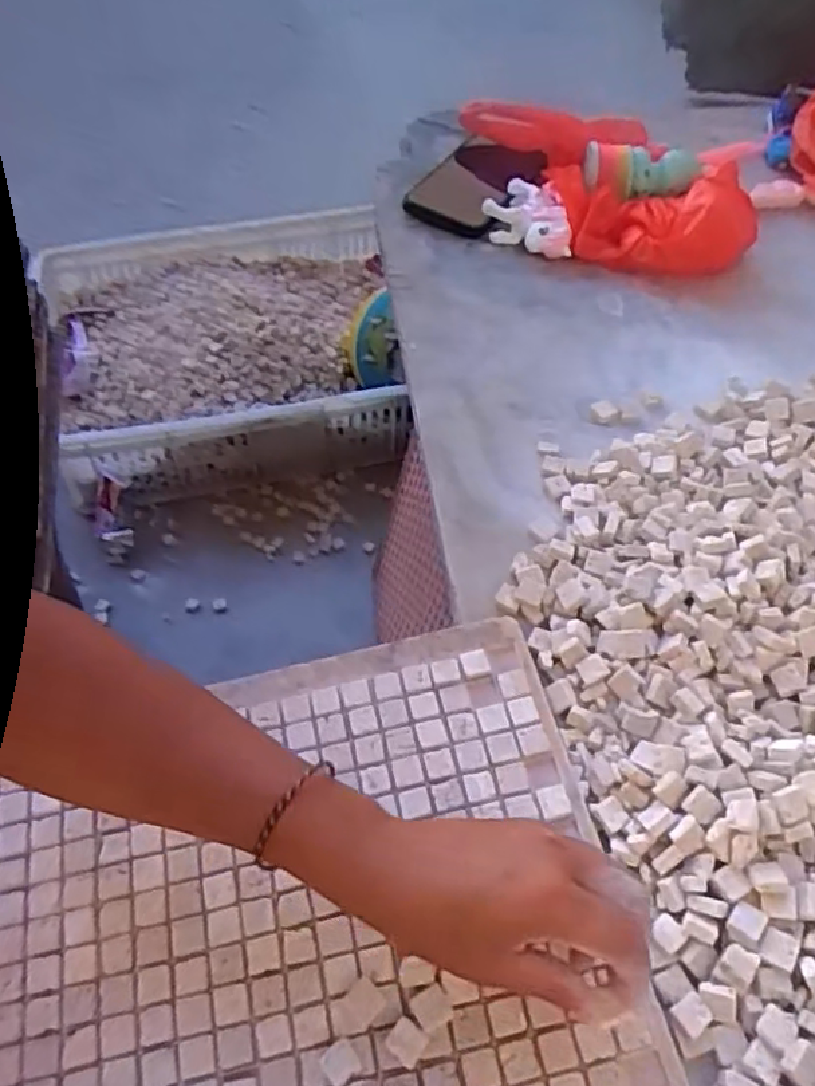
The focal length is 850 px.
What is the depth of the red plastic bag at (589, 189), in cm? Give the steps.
Endpoints: (462, 108), (755, 149)
Physical size ~ 26.5 cm
Size in pixels = sqrt((755 - 462)**2 + (149 - 108)**2) = 296 px
Distance = focal length * physical size / size in pixels = 850 * 26.5 / 296 = 76.1 cm
